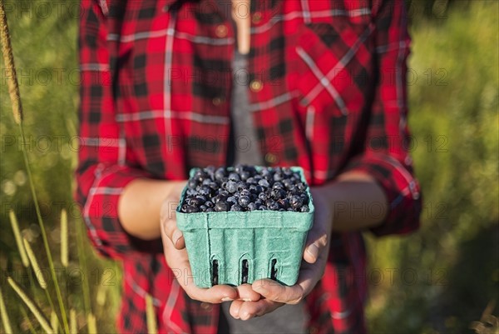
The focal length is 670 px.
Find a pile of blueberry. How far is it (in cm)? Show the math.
Location: (245, 190)
Edge pixels: (187, 190), (305, 190)
Span in the image = 305 − 187 = 118 px
True span ≈ 10.3 cm
Distance = focal length × true span ÷ span in the image = 670 × 10.3 ÷ 118 = 58.5 cm
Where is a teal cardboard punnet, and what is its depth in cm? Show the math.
Location: (244, 243)
Edge pixels: (186, 246), (306, 236)
Span in the image = √((306 − 186)² + (246 − 236)²) = 120 px
True span ≈ 10.3 cm
Distance = focal length × true span ÷ span in the image = 670 × 10.3 ÷ 120 = 57.5 cm
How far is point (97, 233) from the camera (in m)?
0.717
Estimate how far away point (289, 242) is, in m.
0.572
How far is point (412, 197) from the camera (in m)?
0.739
